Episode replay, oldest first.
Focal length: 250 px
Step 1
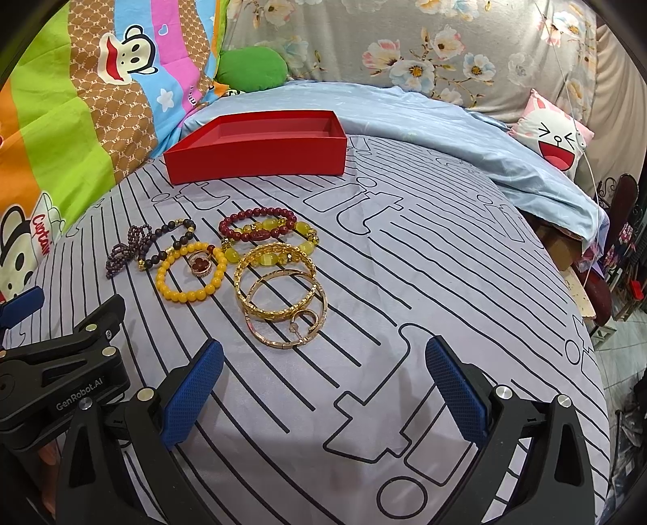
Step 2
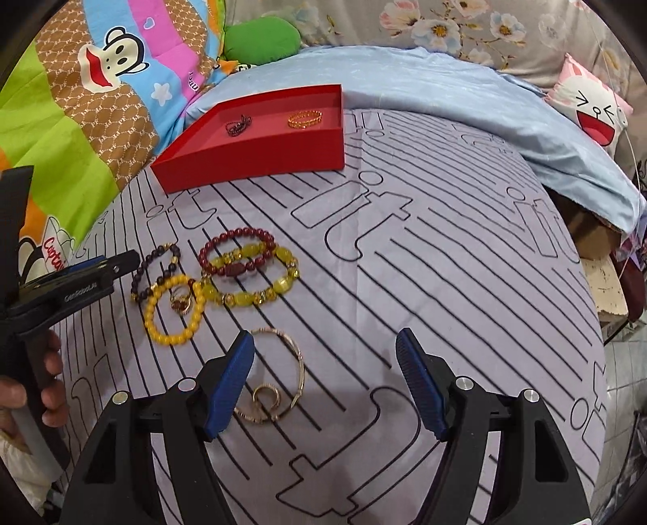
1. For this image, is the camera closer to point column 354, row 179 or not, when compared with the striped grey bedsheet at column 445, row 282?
Nope
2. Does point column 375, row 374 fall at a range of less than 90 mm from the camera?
Nope
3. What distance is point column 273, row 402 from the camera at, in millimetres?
Roughly 134 mm
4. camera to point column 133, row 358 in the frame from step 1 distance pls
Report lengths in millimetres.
Roughly 123 mm
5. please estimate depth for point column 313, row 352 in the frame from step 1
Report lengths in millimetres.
Roughly 141 mm
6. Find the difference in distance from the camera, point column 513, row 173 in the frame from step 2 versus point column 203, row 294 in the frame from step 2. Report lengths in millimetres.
Roughly 67 mm
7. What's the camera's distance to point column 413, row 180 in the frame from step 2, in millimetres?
Roughly 237 mm
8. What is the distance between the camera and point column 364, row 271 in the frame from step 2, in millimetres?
Roughly 180 mm
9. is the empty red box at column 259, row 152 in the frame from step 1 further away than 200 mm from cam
Yep
